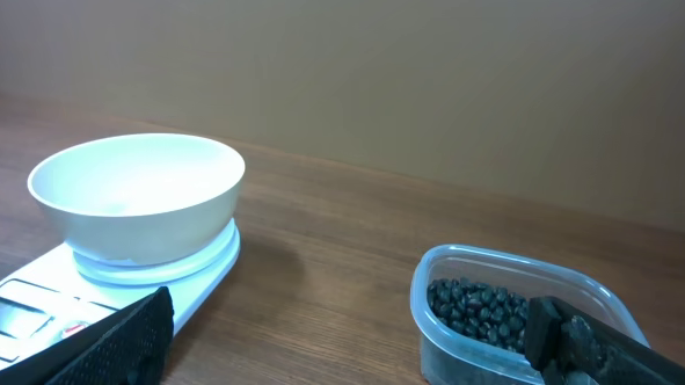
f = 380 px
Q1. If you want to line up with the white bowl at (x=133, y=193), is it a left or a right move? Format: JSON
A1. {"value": "left"}

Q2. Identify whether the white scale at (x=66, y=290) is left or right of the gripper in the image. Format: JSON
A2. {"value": "left"}

